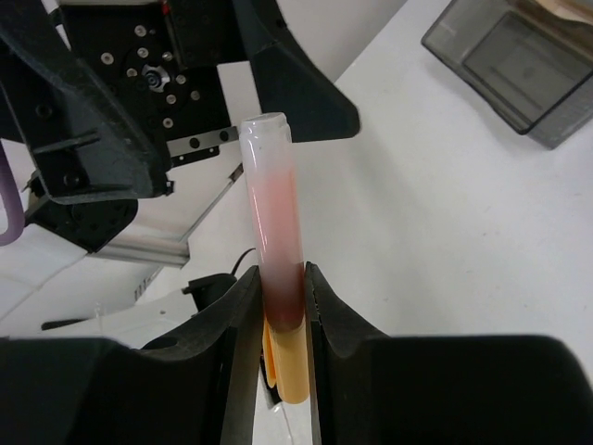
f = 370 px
Guess how far the spot at pixel [360, 92] is from the lens. In mm, please. Leave out the unit.

511

Estimate the distance between the camera and the spot at pixel [291, 324]. In mm, please. Leave out the unit.

138

the depth at the spot at pixel [134, 206]? In mm, please. Leave out the unit.

287

Can you tell how far the spot at pixel [146, 51] is from the camera? In mm, please. Leave out the unit.

197

Determine the distance from the spot at pixel [456, 207] to the spot at pixel [225, 303]. In mm, please. Leave out the unit.

335

camera to the spot at pixel [225, 303] distance pls
In mm, please. Leave out the unit.

100

Is the spot at pixel [456, 207] less than 710 mm from the camera?

Yes

